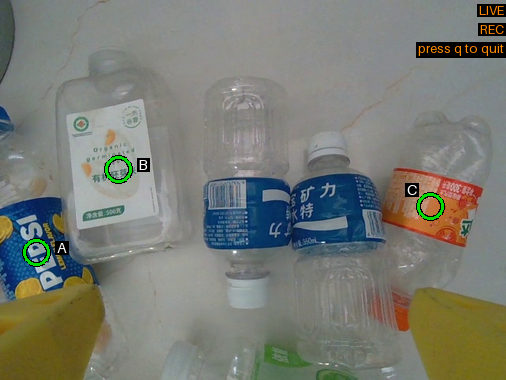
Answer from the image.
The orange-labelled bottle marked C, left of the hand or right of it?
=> Right.
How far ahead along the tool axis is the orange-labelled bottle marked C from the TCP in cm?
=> Approx. 11.1 centimeters.
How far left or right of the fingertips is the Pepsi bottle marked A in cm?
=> Left: 15.1 centimeters.
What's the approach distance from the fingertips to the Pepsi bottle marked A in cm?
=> Approx. 10.0 centimeters.
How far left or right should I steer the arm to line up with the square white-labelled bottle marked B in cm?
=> Left: 9.7 centimeters.
